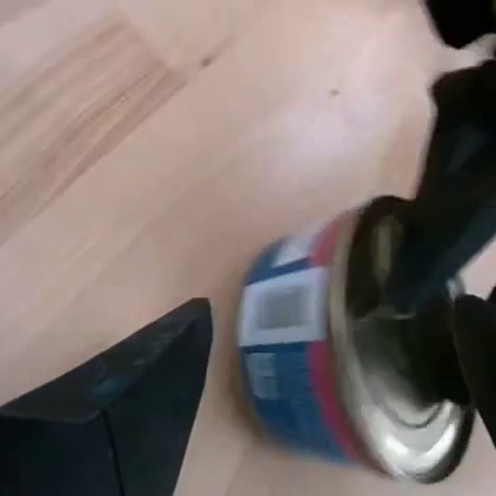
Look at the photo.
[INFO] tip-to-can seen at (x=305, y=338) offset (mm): 4 to the left, 13 down, 15 forward
